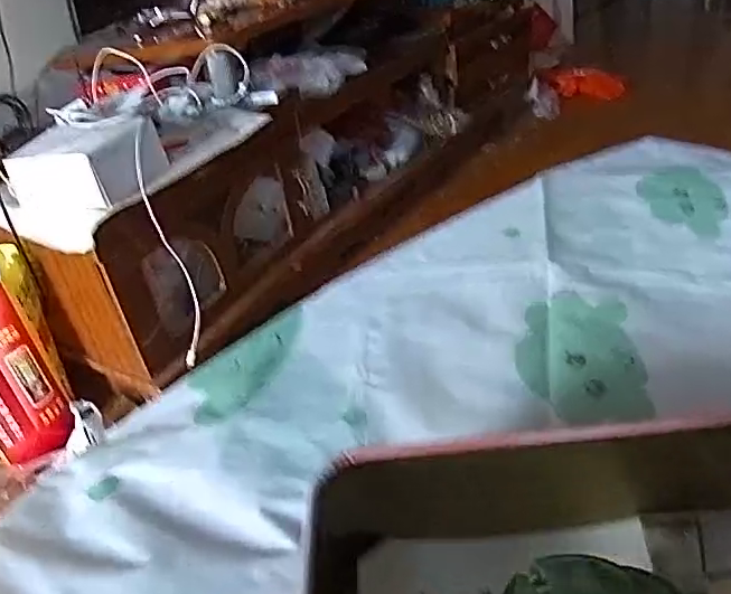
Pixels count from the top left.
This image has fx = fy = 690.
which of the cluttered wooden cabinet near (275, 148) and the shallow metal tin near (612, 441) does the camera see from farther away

cluttered wooden cabinet

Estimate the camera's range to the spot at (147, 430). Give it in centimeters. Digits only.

24

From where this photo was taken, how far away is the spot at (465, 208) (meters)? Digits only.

1.55

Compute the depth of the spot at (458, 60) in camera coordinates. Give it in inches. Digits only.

63

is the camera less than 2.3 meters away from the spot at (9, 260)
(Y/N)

Y

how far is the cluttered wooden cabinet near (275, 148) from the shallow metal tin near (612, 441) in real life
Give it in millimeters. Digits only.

1088

